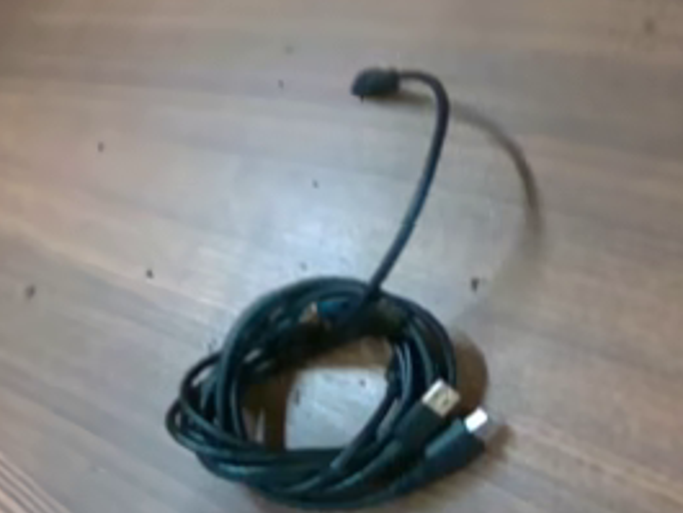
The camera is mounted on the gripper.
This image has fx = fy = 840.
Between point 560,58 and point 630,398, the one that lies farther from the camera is point 560,58.
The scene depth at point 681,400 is 340 millimeters.
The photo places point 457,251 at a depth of 420 millimeters.
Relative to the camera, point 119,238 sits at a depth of 540 millimeters.
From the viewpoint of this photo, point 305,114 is 512 millimeters away.
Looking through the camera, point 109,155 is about 584 millimeters away.
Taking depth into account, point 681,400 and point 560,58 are 195 millimeters apart.
